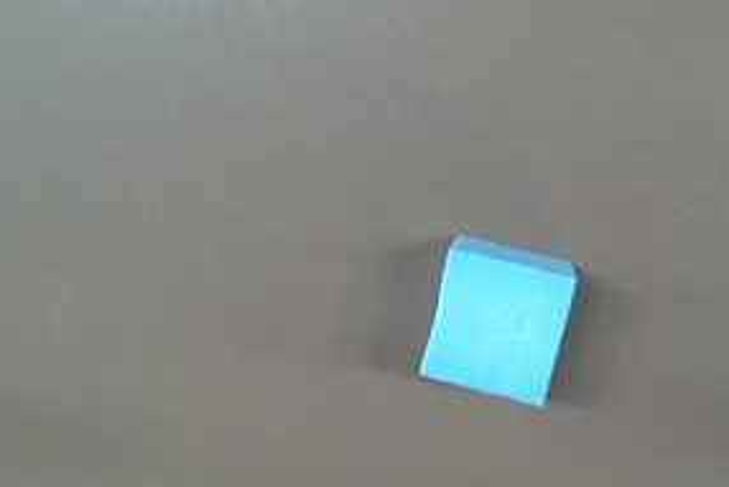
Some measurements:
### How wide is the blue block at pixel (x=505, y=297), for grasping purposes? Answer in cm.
around 5.7 centimeters

